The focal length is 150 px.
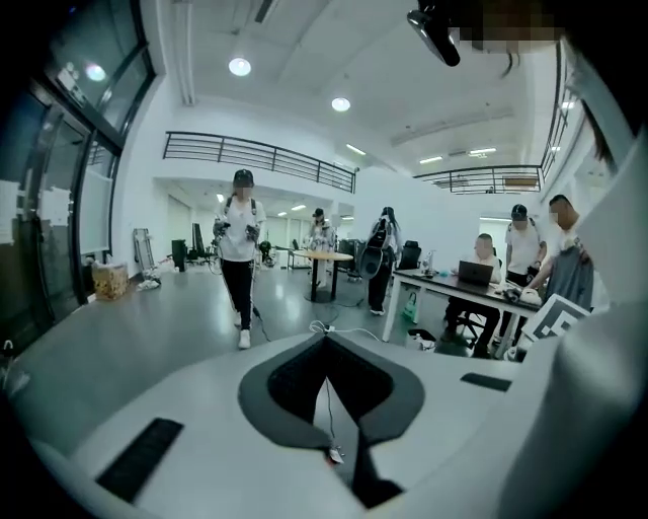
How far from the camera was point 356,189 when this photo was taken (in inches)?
211.37

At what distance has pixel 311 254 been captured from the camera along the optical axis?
2285mm

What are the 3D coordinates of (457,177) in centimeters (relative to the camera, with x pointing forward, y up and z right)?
(403.0, 286.5, 471.1)

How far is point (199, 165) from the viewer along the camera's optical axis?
2.859 metres

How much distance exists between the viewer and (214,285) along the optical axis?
2.683 m

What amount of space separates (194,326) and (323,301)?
184.7cm

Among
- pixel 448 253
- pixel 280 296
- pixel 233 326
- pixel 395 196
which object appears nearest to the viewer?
pixel 233 326

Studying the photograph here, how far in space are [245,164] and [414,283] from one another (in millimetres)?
4630

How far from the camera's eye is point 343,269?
5078mm

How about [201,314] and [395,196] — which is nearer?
[201,314]

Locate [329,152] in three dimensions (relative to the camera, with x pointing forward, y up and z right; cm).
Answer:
(512.0, 402.3, 19.9)

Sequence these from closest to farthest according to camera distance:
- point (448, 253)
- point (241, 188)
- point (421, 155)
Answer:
1. point (241, 188)
2. point (448, 253)
3. point (421, 155)

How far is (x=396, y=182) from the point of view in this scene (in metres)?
4.043

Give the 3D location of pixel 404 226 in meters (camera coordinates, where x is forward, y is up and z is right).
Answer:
(3.920, 0.889, 2.228)

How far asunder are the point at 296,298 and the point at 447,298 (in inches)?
127.12

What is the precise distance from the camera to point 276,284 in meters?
3.191

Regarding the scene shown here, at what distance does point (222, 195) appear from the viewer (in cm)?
439.7

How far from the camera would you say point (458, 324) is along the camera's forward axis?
4.772ft

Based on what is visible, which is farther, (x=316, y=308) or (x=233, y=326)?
(x=316, y=308)

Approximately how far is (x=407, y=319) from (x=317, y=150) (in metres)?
5.752

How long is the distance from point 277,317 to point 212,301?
1.150 m

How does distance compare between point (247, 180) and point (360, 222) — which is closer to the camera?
point (247, 180)

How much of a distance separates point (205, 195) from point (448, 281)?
256.39 inches
